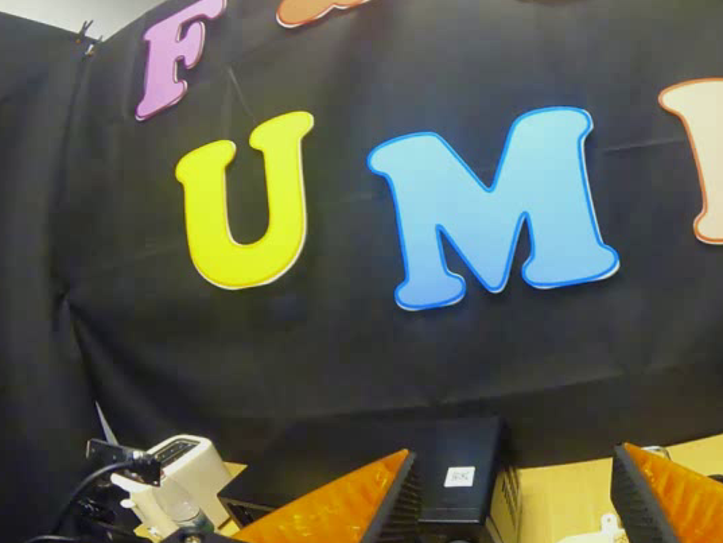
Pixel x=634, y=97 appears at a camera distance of 0.509 m.
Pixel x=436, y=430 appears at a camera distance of 0.531 m.
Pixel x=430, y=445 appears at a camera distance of 0.495 m.
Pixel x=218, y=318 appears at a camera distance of 0.806 m.
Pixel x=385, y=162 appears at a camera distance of 0.658 m.
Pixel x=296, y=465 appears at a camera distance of 0.516 m.
